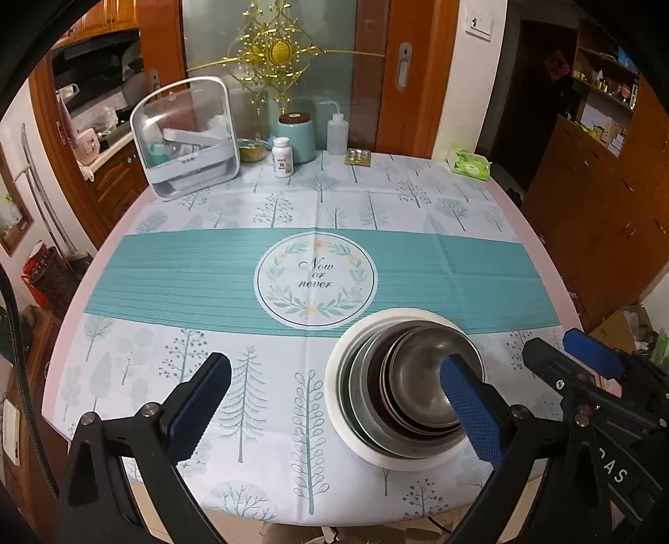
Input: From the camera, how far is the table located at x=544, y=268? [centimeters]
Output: Looks like 46.0 cm.
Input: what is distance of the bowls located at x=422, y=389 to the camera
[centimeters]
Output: Looks like 23.9 cm.
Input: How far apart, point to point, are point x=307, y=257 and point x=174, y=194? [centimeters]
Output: Looks like 43.7 cm.
